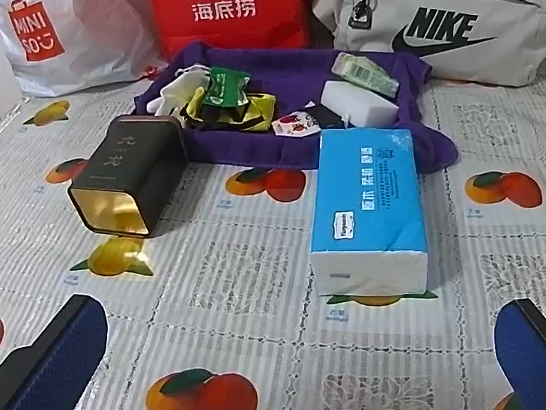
The blue tissue pack — how wide is it in reality, in meters?
Answer: 0.085
Which is more close to camera, the sponge block located at (352, 103) or the blue tissue pack?
Answer: blue tissue pack
Let me know the depth of the purple knit cloth located at (293, 76). (Unit: meters)
Answer: 0.638
Between the grey Nike bag located at (481, 15) and the blue tissue pack located at (368, 225), what's the distance, in meters?
Answer: 0.375
